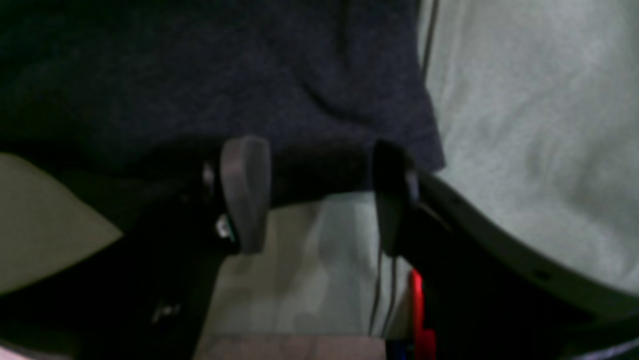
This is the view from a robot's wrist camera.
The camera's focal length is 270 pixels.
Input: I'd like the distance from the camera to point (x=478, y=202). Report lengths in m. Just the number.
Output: 0.149
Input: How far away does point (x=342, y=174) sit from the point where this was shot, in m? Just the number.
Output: 0.142
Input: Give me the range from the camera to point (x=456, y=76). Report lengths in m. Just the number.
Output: 0.139
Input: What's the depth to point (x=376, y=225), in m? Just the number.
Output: 0.151
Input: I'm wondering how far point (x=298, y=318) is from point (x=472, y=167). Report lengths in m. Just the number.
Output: 0.128
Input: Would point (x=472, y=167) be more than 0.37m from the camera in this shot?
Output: no
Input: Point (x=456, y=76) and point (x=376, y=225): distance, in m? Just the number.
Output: 0.088
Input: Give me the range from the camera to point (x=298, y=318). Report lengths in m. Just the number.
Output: 0.159
